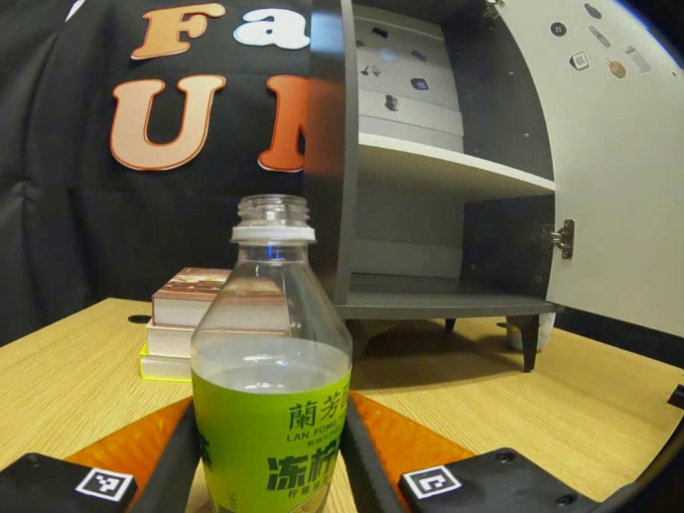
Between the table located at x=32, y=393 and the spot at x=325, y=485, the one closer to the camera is the spot at x=325, y=485.
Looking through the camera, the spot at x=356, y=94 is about three hundred twenty-eight millimetres away.
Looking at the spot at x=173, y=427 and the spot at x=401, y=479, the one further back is the spot at x=173, y=427.
